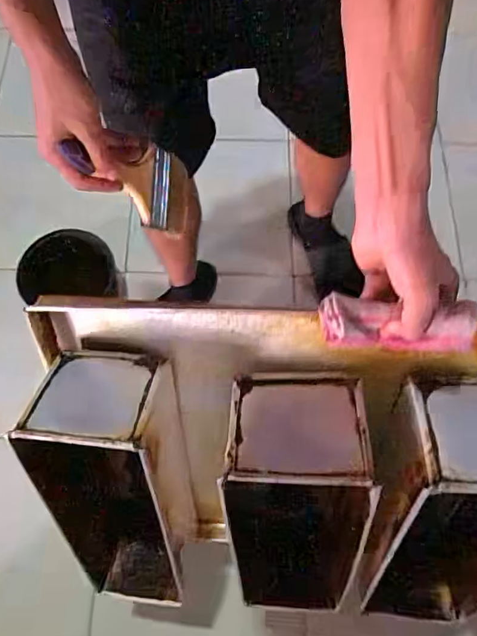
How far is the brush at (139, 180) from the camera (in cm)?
55.1
